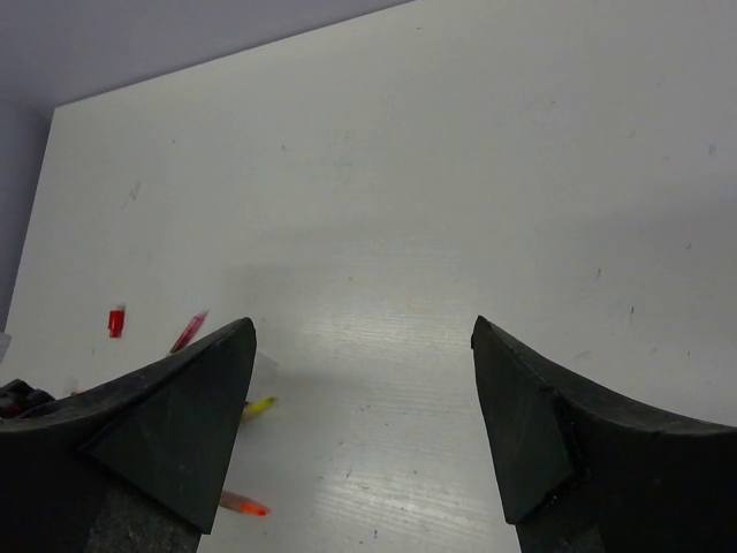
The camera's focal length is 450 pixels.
Between pixel (x=54, y=81) and pixel (x=451, y=239), the greater distance from the camera belongs to pixel (x=54, y=81).
Checking pixel (x=16, y=205) against pixel (x=683, y=35), the farther from the camera turns out to be pixel (x=16, y=205).
The estimated depth of pixel (x=433, y=210) from the camera is 16 inches.
Of pixel (x=532, y=33) and pixel (x=126, y=288), the shallower in depth is pixel (x=532, y=33).
The distance separating pixel (x=16, y=205) and pixel (x=54, y=81) is roughly 9 inches.
